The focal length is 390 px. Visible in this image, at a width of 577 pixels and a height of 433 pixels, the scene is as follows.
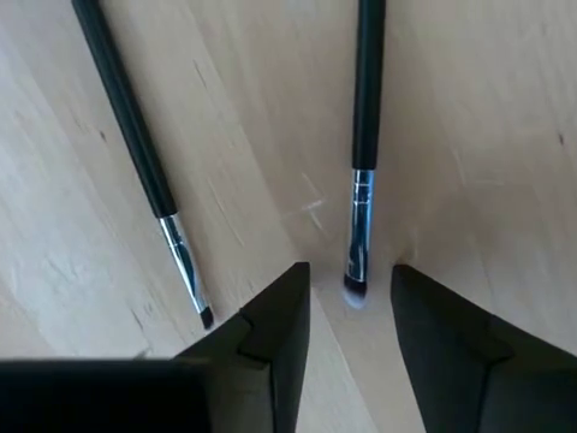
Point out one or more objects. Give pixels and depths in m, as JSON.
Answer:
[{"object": "paintbrush", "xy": [366, 116], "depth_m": 0.083}]

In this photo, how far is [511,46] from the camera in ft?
0.248

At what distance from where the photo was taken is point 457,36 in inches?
3.02

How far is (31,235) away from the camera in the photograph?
0.372 ft

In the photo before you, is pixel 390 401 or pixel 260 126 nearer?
pixel 260 126

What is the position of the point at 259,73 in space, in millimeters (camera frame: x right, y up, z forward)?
(-6, 32, 87)

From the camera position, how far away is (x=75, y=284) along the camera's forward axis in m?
0.117

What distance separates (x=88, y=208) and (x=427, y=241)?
0.289ft

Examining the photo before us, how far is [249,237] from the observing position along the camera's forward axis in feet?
0.332

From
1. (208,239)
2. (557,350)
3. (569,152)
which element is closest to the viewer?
(557,350)

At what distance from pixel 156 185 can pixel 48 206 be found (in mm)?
34

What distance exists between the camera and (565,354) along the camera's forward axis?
0.058 m

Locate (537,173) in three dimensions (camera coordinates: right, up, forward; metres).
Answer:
(0.056, 0.010, 0.083)

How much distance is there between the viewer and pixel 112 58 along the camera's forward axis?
0.294 feet

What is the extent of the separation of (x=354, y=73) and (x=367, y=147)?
0.052 feet

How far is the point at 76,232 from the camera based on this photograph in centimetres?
11.0

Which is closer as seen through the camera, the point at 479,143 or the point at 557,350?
the point at 557,350
